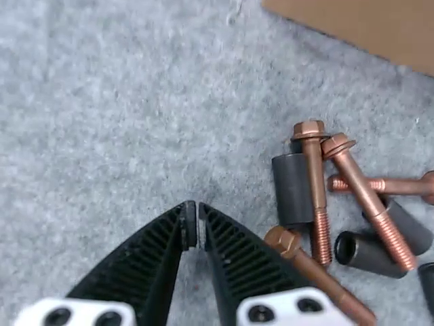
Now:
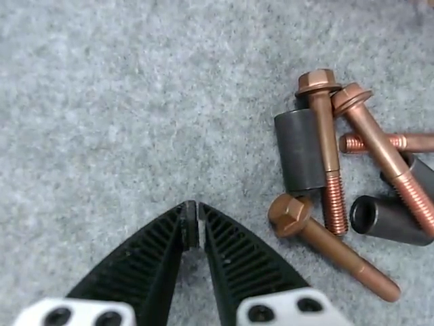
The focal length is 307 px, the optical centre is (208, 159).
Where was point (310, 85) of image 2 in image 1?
[303, 133]
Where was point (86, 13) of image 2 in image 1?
[118, 61]
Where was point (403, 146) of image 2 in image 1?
[382, 189]
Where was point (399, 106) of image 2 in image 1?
[380, 153]
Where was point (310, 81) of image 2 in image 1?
[303, 130]
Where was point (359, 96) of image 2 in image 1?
[345, 145]
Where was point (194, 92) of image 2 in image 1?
[204, 132]
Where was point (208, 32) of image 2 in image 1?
[219, 82]
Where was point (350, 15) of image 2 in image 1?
[340, 73]
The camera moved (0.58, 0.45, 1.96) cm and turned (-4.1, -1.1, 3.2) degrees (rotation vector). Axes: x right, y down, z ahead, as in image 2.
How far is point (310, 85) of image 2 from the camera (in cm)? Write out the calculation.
Same point in image 1: (303, 133)
Lens distortion: small
With the camera's turn undone = (303, 133) rotated by (4.1, 1.1, -3.2) degrees = (308, 105)
Parallax in y = 105 − 85 = 20 px
Pixels from centre = 105 − 159 = -54 px
Depth = (focal length × move down − pixels from centre × move ahead) / parallax = (307 × 0.45 − (-54) × 1.96) / 20 = (138.15 − (-105.84)) / 20 = 243.99 / 20 = 12.2 cm
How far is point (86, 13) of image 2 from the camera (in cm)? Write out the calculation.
Same point in image 1: (118, 61)
Lens distortion: small
With the camera's turn undone = (118, 61) rotated by (4.1, 1.1, -3.2) degrees = (116, 42)
Parallax in x = 116 − 86 = 30 px
Pixels from centre = 116 − 208 = -92 px
Depth = (focal length × move right − pixels from centre × move ahead) / parallax = (307 × 0.58 − (-92) × 1.96) / 30 = (178.06 − (-180.32)) / 30 = 358.38 / 30 = 11.9 cm
